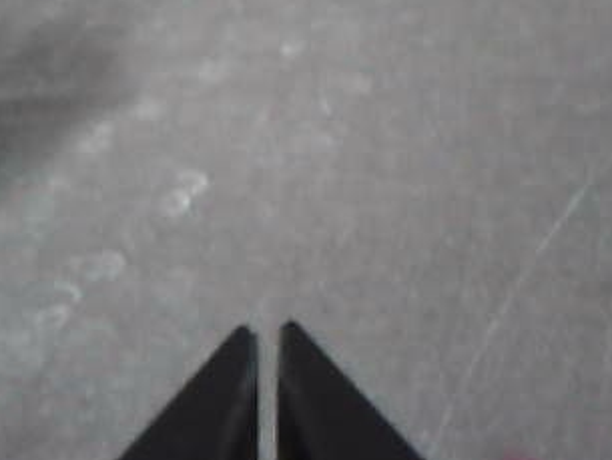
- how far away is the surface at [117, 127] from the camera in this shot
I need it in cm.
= 41.4
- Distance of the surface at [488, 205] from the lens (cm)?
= 35.6
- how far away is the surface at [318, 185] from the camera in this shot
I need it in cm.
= 37.1
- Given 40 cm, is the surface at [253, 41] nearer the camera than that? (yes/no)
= No
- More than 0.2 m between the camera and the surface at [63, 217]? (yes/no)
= Yes
